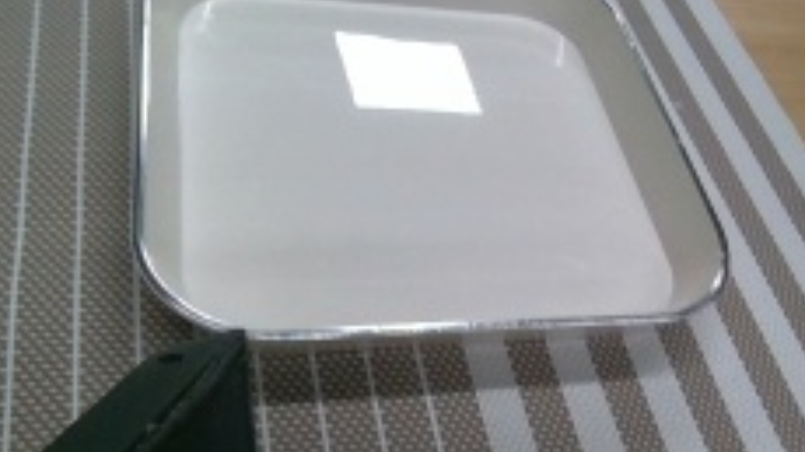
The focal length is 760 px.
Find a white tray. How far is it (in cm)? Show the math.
Pixel: (418, 176)
Edges: (141, 136), (673, 136)
Apparent size = 673 - 141 = 532 px
True size ≈ 15.2 cm
Depth = focal length × true size / apparent size = 760 × 15.2 / 532 = 21.7 cm
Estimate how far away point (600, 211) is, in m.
0.231
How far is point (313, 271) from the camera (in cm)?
19.4
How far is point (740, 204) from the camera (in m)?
0.251
